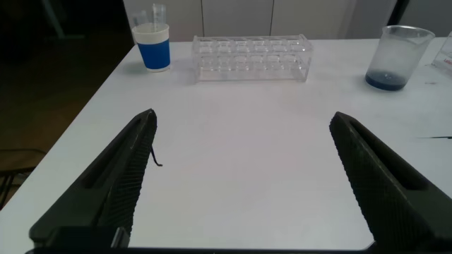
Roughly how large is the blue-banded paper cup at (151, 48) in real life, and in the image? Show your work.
True span ≈ 10.2 cm
Endpoints: (150, 23), (152, 71)
Apparent span = √((152 − 150)² + (71 − 23)²) = 48 px
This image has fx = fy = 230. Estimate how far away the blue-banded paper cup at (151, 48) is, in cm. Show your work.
Distance from the camera = focal length × true span ÷ apparent span = 230 × 10.2 ÷ 48 = 48.9 cm
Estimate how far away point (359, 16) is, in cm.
120.5
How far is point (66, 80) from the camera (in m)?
2.05
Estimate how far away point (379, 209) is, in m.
0.08
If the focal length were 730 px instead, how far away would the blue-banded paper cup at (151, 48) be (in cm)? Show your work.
Distance from the camera = focal length × true span ÷ apparent span = 730 × 10.2 ÷ 48 = 155.1 cm
